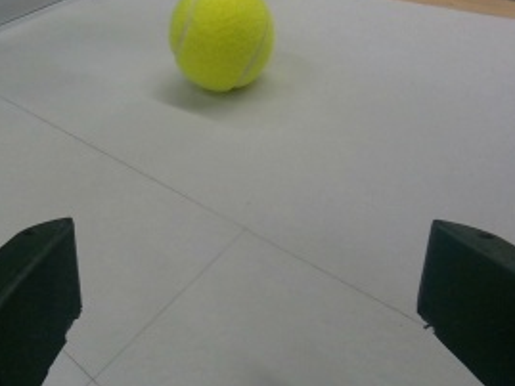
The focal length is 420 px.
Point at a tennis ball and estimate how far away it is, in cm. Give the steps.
Position in the image: (221, 37)
Edge pixels: (171, 41), (272, 41)
Apparent size = 272 - 171 = 101 px
Physical size: about 6.2 cm
Depth = focal length * physical size / apparent size = 420 * 6.2 / 101 = 25.8 cm
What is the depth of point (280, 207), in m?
0.207
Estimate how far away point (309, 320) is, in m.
0.164
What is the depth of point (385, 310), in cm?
16.5
